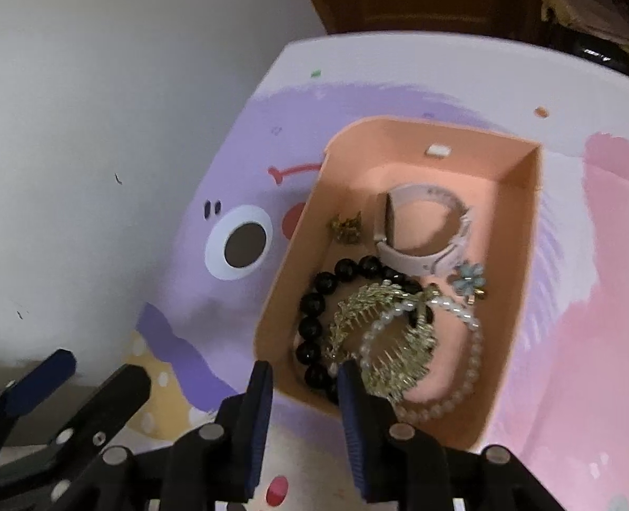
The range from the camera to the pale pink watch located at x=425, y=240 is 20.0 cm.
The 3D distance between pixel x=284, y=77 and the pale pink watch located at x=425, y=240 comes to 26.2 cm.
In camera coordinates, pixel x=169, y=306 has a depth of 26.3 cm.
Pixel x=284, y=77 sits 33.5 cm from the camera.
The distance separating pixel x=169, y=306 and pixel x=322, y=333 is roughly 15.0 cm.
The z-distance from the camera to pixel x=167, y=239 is 80.0 cm.
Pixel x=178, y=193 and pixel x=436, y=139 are 76.5 cm apart.
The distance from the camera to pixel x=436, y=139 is 18.8 cm.
